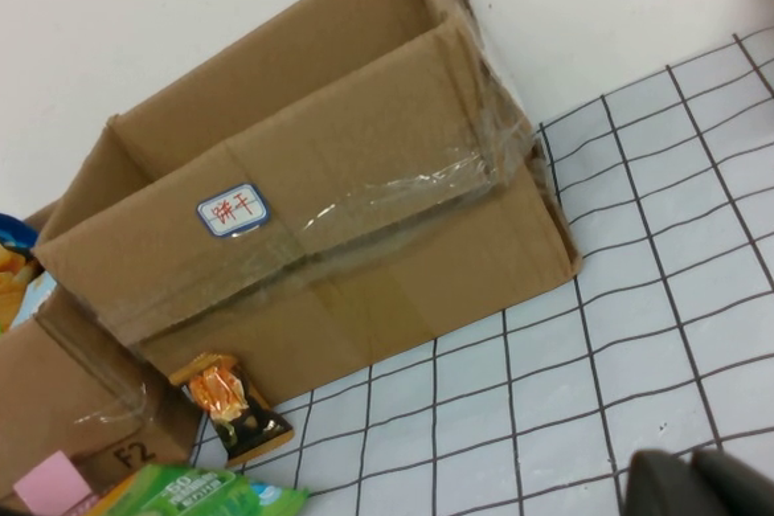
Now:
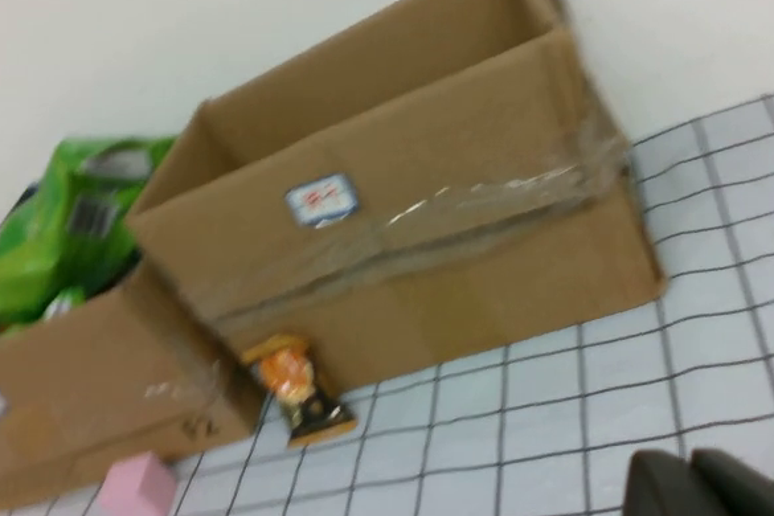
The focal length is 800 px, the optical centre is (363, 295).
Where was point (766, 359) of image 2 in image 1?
[680, 327]
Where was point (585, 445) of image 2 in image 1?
[514, 430]
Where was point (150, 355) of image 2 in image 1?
[72, 385]
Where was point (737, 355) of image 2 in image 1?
[652, 326]
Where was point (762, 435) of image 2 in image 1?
[679, 403]
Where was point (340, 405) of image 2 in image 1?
[275, 418]
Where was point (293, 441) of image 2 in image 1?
[231, 459]
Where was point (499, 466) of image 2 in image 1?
[434, 461]
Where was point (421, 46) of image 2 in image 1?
[323, 47]
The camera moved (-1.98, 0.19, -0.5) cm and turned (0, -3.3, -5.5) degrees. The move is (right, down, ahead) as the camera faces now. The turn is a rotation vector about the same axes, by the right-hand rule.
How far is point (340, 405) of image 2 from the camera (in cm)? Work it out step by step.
In image 1: (275, 418)
Lens distortion: small
With the camera's turn undone = (275, 418) rotated by (0, 3.3, 5.5) degrees = (310, 411)
Parallax in x = 310 - 340 = -30 px
Pixels from centre = 310 - 363 = -53 px
Depth = (focal length × move right - pixels from centre × move ahead) / parallax = (800 × (-1.98) - (-53) × (-0.5)) / (-30) = (-1584 - 26.5) / (-30) = -1610.5 / (-30) = 53.7 cm
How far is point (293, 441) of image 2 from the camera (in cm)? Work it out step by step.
In image 1: (231, 459)
Lens distortion: small
With the camera's turn undone = (231, 459) rotated by (0, 3.3, 5.5) degrees = (263, 447)
Parallax in x = 263 - 293 = -30 px
Pixels from centre = 263 - 363 = -100 px
Depth = (focal length × move right - pixels from centre × move ahead) / parallax = (800 × (-1.98) - (-100) × (-0.5)) / (-30) = (-1584 - 50) / (-30) = -1634 / (-30) = 54.5 cm
